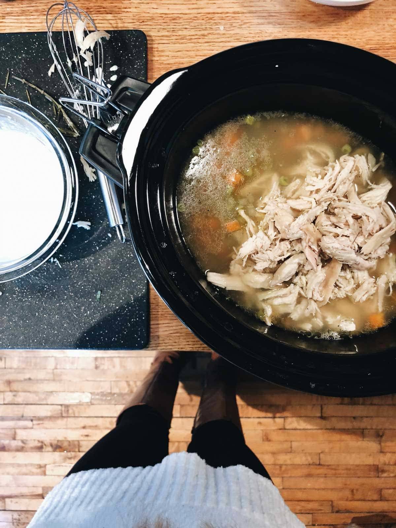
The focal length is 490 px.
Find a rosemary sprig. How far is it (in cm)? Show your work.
Location: (56, 104)
Edges: (13, 75), (79, 132)
Size in the image = √((79 − 13)² + (132 − 75)²) = 87 px
Actual size ≈ 9.1 cm
Distance = focal length × actual size ÷ size in the image = 490 × 9.1 ÷ 87 = 51.3 cm
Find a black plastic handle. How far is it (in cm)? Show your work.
Location: (109, 142)
Edges: (97, 169), (131, 78)
Size in the image = √((131 − 97)² + (169 − 78)²) = 97 px
Actual size ≈ 8.9 cm
Distance = focal length × actual size ÷ size in the image = 490 × 8.9 ÷ 97 = 45.0 cm
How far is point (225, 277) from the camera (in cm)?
48.3
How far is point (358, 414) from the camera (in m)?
0.65
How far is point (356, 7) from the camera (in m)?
0.49
